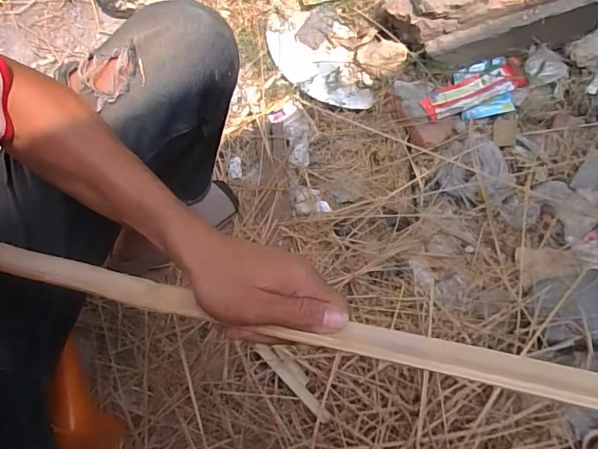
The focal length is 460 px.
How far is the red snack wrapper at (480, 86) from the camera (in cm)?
87.4
